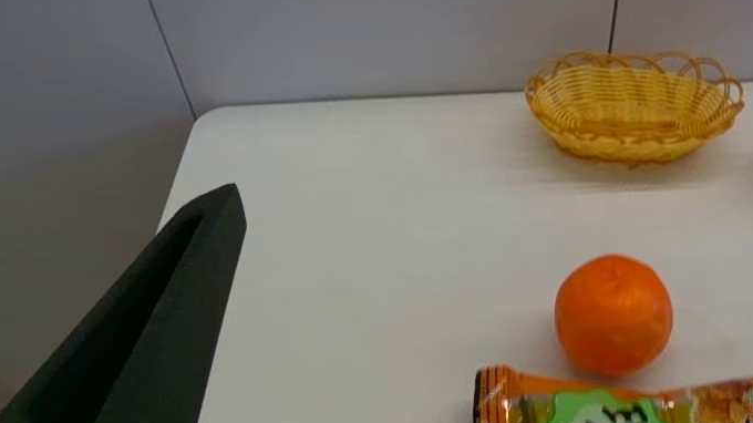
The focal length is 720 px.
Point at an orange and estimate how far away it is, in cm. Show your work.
Position in the image: (614, 299)
Opposite edges: (559, 342), (665, 289)
Size in pixels = sqrt((665 - 559)^2 + (342 - 289)^2) = 119 px
Real size: about 7.4 cm
Depth = focal length * real size / size in pixels = 720 * 7.4 / 119 = 44.8 cm
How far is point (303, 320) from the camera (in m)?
0.523
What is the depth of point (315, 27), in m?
0.639
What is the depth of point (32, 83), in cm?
66.5
